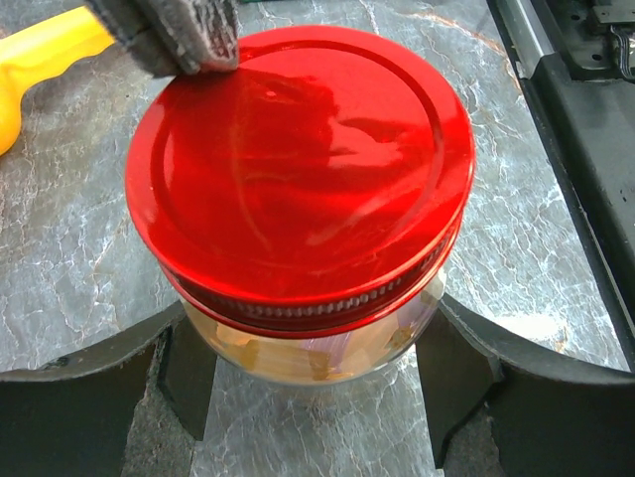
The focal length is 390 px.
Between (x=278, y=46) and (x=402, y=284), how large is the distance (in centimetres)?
5.5

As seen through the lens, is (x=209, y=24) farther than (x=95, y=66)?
No

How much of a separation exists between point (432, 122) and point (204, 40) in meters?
0.04

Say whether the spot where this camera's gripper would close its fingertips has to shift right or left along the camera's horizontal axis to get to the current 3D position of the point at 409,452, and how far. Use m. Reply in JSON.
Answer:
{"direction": "right", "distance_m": 0.037}

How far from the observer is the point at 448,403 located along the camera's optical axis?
10.6cm

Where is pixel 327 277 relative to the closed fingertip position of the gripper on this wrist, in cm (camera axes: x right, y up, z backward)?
(0.2, 1.3, 9.1)

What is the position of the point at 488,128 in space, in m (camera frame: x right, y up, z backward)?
(0.101, 0.068, -0.236)

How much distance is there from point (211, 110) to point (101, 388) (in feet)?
0.17

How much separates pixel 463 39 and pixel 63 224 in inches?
11.16

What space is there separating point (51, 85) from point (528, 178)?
314mm

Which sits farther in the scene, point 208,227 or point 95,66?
point 95,66

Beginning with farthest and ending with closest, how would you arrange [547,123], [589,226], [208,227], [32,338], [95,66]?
[95,66], [547,123], [589,226], [32,338], [208,227]

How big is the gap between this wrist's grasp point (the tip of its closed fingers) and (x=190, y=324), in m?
0.05

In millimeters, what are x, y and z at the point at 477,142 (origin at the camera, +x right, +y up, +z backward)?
(92, 58, -231)

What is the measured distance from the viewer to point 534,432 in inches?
2.53

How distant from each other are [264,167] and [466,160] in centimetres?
3.5

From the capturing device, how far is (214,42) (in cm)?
6.8

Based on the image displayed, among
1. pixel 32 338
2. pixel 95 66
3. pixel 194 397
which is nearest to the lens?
pixel 194 397

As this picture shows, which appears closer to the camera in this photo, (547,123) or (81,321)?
(81,321)

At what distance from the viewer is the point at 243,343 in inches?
3.27

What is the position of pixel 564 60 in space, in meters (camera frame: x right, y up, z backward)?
(0.161, 0.120, -0.258)

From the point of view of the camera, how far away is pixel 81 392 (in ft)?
0.20

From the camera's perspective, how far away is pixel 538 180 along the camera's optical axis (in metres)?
0.22

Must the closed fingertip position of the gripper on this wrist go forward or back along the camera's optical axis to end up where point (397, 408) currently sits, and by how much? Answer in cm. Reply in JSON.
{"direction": "forward", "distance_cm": 1.9}

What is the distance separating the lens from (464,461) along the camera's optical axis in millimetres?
95

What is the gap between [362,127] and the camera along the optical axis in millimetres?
70

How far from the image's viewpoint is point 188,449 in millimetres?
107
